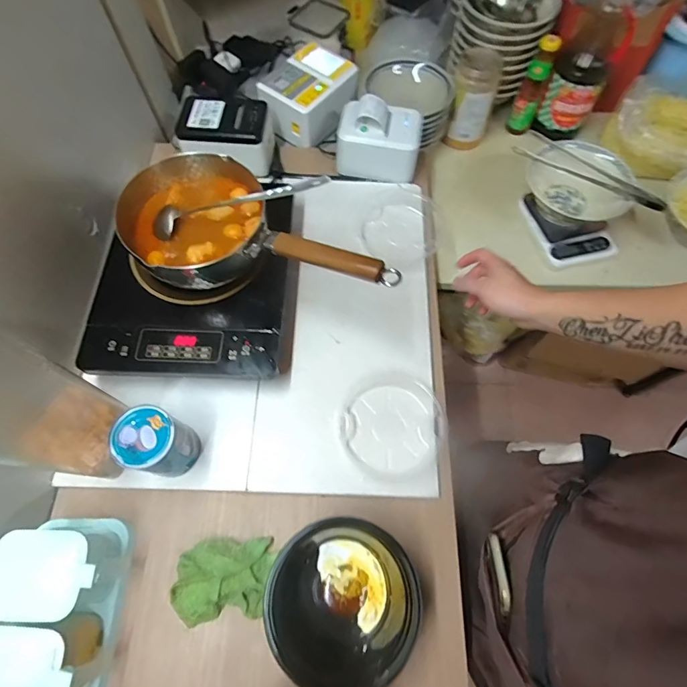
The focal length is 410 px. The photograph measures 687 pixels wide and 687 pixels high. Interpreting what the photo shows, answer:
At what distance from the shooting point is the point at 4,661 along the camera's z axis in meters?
0.40

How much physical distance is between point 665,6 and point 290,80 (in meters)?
0.71

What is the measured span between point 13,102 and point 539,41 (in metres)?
0.90

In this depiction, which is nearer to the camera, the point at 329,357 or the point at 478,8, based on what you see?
the point at 329,357

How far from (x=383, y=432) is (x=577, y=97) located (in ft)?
2.54

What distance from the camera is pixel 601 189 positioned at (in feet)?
2.36

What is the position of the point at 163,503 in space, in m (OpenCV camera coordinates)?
(-0.241, 0.214, 0.545)

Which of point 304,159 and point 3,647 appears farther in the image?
point 304,159

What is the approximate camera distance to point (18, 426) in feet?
1.49

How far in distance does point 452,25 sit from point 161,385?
954mm

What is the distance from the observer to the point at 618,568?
0.29m

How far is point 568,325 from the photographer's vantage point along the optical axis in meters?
0.48

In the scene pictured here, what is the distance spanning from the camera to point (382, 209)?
29.04 inches

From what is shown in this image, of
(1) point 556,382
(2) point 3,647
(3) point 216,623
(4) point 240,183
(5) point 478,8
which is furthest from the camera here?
(1) point 556,382

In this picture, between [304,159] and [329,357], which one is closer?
[329,357]

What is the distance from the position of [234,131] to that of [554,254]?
622mm

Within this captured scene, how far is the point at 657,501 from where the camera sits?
28.9 cm

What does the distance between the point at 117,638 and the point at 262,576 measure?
7.05 inches

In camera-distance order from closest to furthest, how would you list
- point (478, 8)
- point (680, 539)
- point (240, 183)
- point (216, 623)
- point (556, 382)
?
point (680, 539)
point (216, 623)
point (240, 183)
point (478, 8)
point (556, 382)

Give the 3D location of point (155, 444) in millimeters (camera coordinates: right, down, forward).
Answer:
(-217, 116, 469)

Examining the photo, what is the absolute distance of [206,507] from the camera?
550mm

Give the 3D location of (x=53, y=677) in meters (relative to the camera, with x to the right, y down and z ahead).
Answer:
(-0.284, 0.327, 0.399)

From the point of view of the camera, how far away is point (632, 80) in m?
0.88
